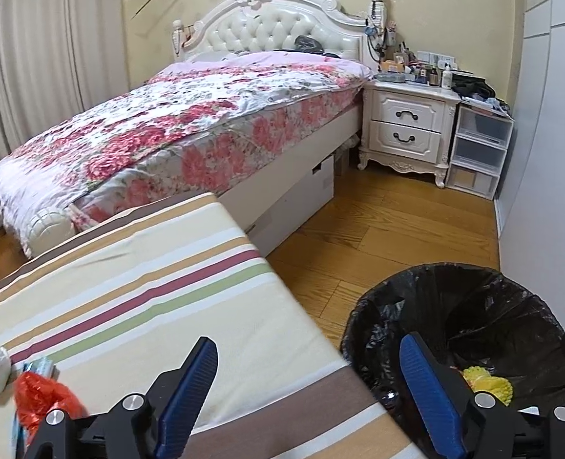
### Does the spot at <72, 170> sit beyond the 30 centimetres mark from the camera? Write 1 for yes and 0 for no.
1

### Give the 3D distance separating the spot at <329, 358> and the spot at <72, 170>. I need it in centimetres.
59

### Identify the one closer to the camera: the spot at <438, 75> or the spot at <329, 358>.
spot at <329, 358>

